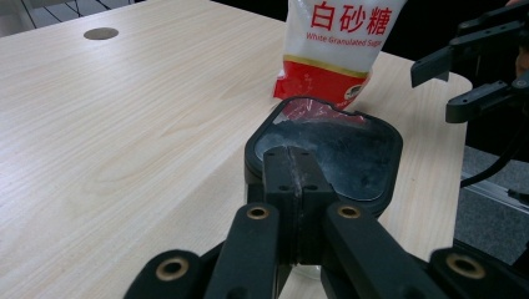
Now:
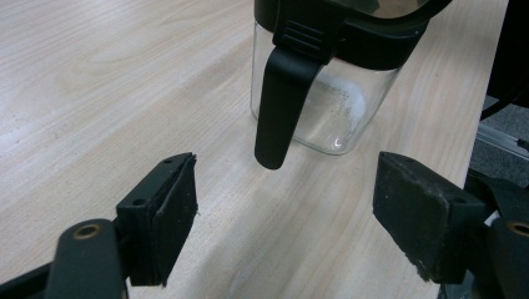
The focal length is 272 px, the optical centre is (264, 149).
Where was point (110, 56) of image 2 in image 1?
[116, 173]
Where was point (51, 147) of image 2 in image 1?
[57, 282]
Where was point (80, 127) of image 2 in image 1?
[86, 257]
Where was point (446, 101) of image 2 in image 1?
[423, 207]
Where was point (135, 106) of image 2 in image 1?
[137, 230]
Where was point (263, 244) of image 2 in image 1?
out of view
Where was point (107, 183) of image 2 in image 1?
out of view
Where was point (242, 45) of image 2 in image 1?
[236, 155]
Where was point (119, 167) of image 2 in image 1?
out of view
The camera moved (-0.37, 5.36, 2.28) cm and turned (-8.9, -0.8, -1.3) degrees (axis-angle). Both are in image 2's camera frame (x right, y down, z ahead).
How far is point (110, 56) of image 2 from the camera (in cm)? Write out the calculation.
In image 1: (116, 173)
Lens distortion: small
With the camera's turn undone = (116, 173) rotated by (8.9, 0.8, 1.3) degrees = (121, 127)
Parallax in y = 127 - 56 = 71 px
Pixels from centre = 127 - 149 = -22 px
Depth = (focal length · move down - pixels from centre · move ahead) / parallax = (272 · 5.36 - (-22) · 2.28) / 71 = (1457.92 - (-50.16)) / 71 = 1508.08 / 71 = 21.2 cm
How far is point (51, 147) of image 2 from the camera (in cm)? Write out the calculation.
In image 1: (57, 282)
Lens distortion: small
With the camera's turn undone = (57, 282) rotated by (8.9, 0.8, 1.3) degrees = (72, 228)
Parallax in y = 228 - 147 = 81 px
Pixels from centre = 228 - 149 = 79 px
Depth = (focal length · move down - pixels from centre · move ahead) / parallax = (272 · 5.36 - 79 · 2.28) / 81 = (1457.92 - 180.12) / 81 = 1277.8 / 81 = 15.8 cm
